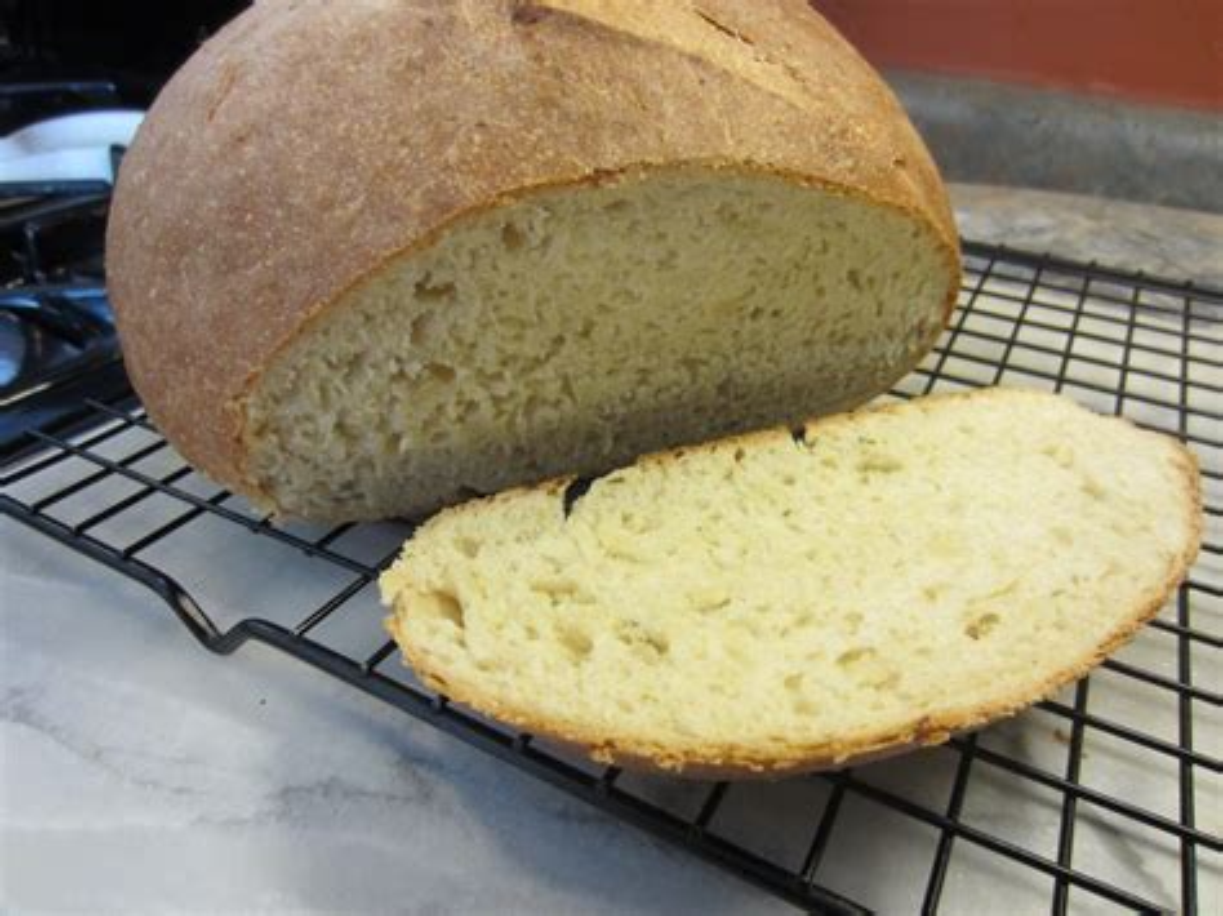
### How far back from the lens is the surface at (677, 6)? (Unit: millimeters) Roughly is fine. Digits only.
375

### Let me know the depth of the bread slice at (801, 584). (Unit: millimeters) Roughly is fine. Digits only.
337

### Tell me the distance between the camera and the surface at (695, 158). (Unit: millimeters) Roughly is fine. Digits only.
349

